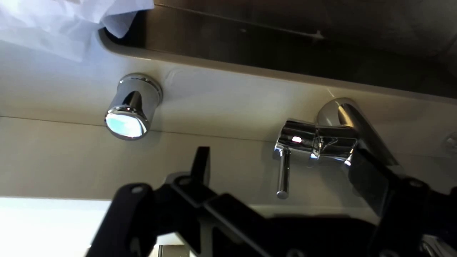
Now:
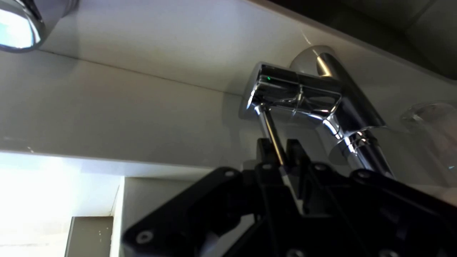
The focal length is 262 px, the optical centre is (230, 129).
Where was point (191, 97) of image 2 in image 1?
[240, 149]
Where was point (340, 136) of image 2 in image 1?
hidden
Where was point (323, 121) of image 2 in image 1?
[345, 161]
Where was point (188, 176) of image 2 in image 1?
hidden
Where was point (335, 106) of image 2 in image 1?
[352, 149]
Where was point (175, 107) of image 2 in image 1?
[228, 159]
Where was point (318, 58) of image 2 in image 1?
[339, 107]
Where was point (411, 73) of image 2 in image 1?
[437, 106]
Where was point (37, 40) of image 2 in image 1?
[144, 131]
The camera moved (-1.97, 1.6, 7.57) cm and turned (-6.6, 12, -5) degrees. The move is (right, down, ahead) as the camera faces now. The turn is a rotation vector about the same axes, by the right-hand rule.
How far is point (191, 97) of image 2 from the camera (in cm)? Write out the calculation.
In image 1: (240, 149)
Lens distortion: small
Corrected for the turn = (240, 149) rotated by (6.6, -12, 5) degrees = (184, 117)
Disparity in y = 117 - 97 = 20 px
Pixels from centre = 117 - 129 = -12 px
Depth = (focal length · move down - pixels from centre · move ahead) / disparity = (262 · 1.6 - (-12) · 7.57) / 20 = (419.2 - (-90.84)) / 20 = 510.04 / 20 = 25.5 cm
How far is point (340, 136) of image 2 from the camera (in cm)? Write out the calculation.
In image 1: hidden, so can't triangulate
Depth by eye ≈ 21.1 cm
